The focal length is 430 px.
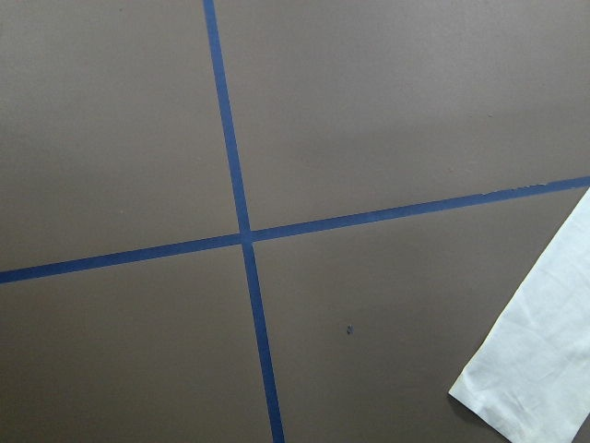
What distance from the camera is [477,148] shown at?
42.4cm

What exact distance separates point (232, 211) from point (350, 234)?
0.112m

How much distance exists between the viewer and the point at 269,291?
1.284 feet

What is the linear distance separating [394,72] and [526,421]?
0.356 meters

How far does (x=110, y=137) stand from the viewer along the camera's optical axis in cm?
39.1

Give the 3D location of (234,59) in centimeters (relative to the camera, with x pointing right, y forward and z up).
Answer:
(-5.8, 40.9, 15.7)

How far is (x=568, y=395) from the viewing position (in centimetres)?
40.7

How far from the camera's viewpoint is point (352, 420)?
0.387m

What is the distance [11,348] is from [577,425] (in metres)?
0.520

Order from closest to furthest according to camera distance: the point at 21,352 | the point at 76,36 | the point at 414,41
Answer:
the point at 21,352 → the point at 76,36 → the point at 414,41

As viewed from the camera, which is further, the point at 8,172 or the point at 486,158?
the point at 486,158

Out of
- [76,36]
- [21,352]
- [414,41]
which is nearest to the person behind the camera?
[21,352]

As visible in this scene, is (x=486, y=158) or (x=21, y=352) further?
(x=486, y=158)

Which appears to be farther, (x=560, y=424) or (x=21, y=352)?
(x=560, y=424)

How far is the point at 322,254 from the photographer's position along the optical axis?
0.399 metres

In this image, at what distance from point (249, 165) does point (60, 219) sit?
0.174m

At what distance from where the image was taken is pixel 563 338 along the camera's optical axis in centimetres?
41.3

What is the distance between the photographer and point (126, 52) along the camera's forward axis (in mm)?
400

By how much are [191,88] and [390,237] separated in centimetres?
23.5

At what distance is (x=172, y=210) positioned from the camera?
1.280ft

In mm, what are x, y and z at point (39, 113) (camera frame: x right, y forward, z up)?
(-232, 387, 100)

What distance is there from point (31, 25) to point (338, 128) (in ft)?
0.985

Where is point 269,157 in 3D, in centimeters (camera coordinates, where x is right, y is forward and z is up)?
(-2.4, 40.3, 6.3)
